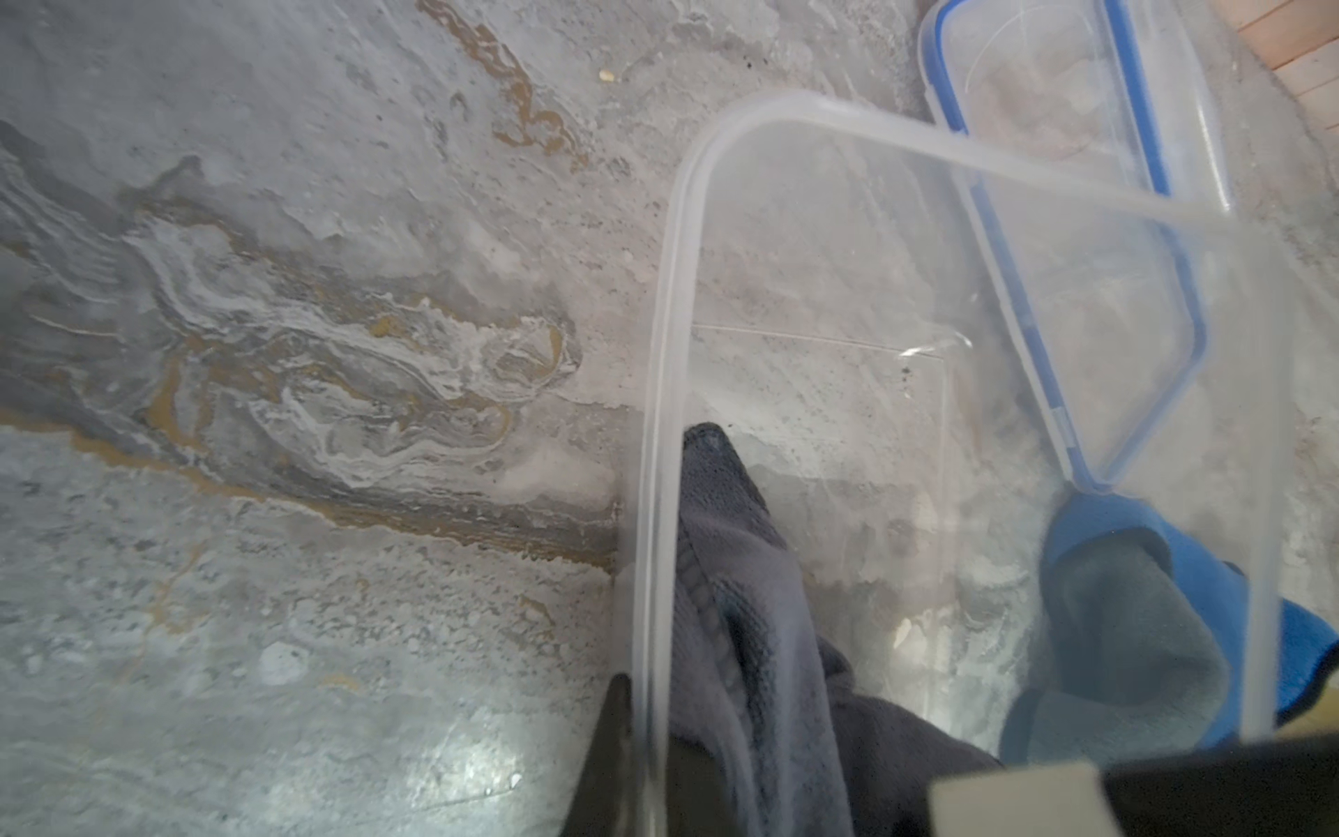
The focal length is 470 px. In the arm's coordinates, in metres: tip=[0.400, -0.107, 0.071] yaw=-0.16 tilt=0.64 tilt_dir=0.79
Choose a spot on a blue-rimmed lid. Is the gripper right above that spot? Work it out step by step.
Blue-rimmed lid: at (1034, 68)
Where the gripper would land: (588, 608)
Offset right in the image ≈ 0.218 m
Offset up in the image ≈ 0.219 m
Image right, in the arm's axes = (cos(yaw), sin(yaw)) = (cos(-0.16), sin(-0.16)) = (0.987, -0.159)
Image up, in the arm's axes = (-sin(yaw), cos(yaw)) = (0.159, 0.987)
Move = offset right × image right + offset up × image up = 0.218 × (0.987, -0.159) + 0.219 × (0.159, 0.987) = (0.250, 0.181) m
Goal = tip + move = (0.400, -0.107) + (0.250, 0.181) = (0.650, 0.074) m
Distance to move = √(0.250² + 0.181²) = 0.309 m
Lined up (within 0.02 m)? 0.309 ≥ 0.02, so no
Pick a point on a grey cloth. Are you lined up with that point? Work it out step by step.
Grey cloth: at (1137, 702)
Where the gripper would land: (588, 608)
Offset right in the image ≈ 0.235 m
Offset up in the image ≈ -0.058 m
Image right, in the arm's axes = (cos(yaw), sin(yaw)) = (cos(-0.16), sin(-0.16)) = (0.987, -0.159)
Image up, in the arm's axes = (-sin(yaw), cos(yaw)) = (0.159, 0.987)
Move = offset right × image right + offset up × image up = 0.235 × (0.987, -0.159) + (-0.058) × (0.159, 0.987) = (0.223, -0.095) m
Goal = tip + move = (0.400, -0.107) + (0.223, -0.095) = (0.623, -0.202) m
Distance to move = √(0.223² + (-0.095)²) = 0.242 m
Lined up (within 0.02 m)? 0.242 ≥ 0.02, so no
